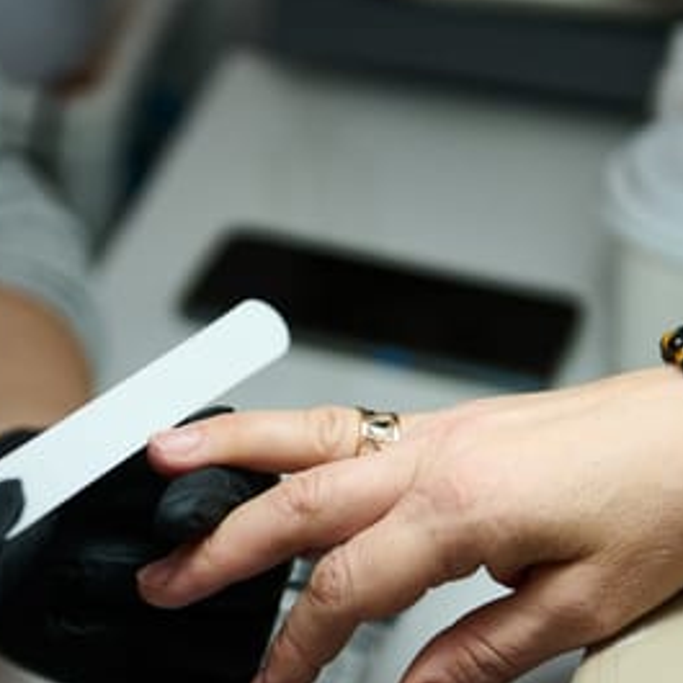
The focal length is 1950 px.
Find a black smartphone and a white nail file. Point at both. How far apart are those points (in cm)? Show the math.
Black smartphone: at (390, 310), depth ≈ 84.3 cm
White nail file: at (104, 429), depth ≈ 52.3 cm
Gap across the image ≈ 12.2 cm
Depth gap = 84.3 - 52.3 = 32.0 cm
Total distance = √(gap across the image² + depth gap²) = √(12.2² + 32.0²) = 34.2 cm
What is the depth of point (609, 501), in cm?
51.5
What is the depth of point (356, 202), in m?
0.94
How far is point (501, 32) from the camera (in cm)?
97.8
